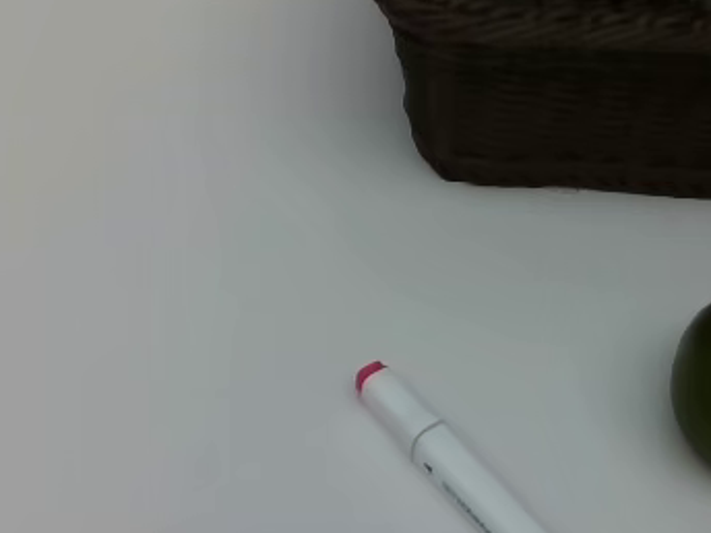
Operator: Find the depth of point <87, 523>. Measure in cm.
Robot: Its depth is about 43.6 cm.
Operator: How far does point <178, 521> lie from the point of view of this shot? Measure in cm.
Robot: Roughly 44.0 cm from the viewpoint.
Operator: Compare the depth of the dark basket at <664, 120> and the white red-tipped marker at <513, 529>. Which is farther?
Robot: The dark basket lies farther out.
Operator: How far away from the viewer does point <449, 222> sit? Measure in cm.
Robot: Roughly 55.5 cm from the viewpoint.
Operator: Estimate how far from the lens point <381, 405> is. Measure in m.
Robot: 0.472 m from the camera.
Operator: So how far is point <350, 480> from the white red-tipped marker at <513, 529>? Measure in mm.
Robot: Around 64 mm.
